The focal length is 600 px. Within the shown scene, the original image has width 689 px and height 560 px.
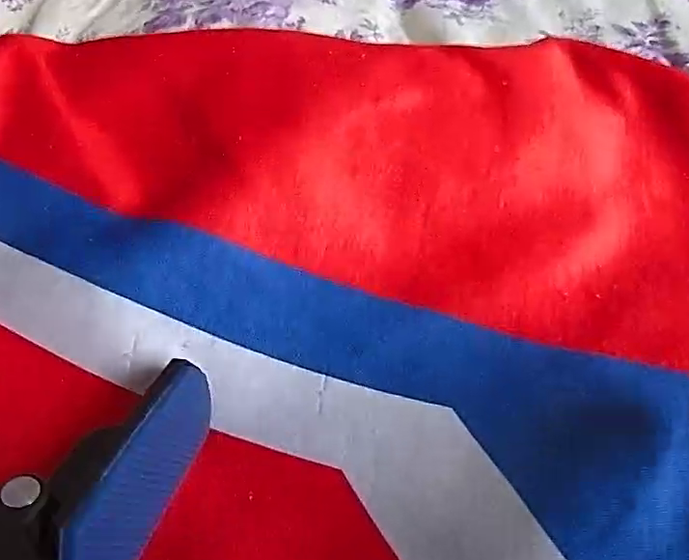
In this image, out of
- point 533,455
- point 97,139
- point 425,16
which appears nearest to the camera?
point 533,455

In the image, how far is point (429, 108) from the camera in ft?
0.465

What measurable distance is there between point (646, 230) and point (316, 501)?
0.099m

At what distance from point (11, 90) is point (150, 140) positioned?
43 mm

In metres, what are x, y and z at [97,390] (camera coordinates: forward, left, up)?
(0.109, 0.049, -0.023)

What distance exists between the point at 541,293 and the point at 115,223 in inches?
3.71

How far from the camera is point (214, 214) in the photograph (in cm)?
12.4

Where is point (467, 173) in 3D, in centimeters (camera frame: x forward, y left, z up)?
(13.8, -2.9, 2.5)

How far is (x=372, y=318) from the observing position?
12.3cm

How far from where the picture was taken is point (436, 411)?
0.115 meters

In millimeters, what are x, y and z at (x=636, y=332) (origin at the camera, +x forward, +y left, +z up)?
(120, -64, -13)

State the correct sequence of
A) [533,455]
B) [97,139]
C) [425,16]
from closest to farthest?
[533,455] → [97,139] → [425,16]

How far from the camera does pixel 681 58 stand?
0.182 meters

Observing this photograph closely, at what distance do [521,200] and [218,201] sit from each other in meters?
0.070

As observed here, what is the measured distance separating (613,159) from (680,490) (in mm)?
86

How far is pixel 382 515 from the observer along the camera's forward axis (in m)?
0.105

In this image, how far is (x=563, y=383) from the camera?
0.116 m

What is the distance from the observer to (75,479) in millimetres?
81

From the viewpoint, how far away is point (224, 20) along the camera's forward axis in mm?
184

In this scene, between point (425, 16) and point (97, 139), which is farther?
point (425, 16)

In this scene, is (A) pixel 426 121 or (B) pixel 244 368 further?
(A) pixel 426 121

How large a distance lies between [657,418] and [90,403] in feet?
0.375

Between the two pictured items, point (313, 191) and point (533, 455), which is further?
point (313, 191)
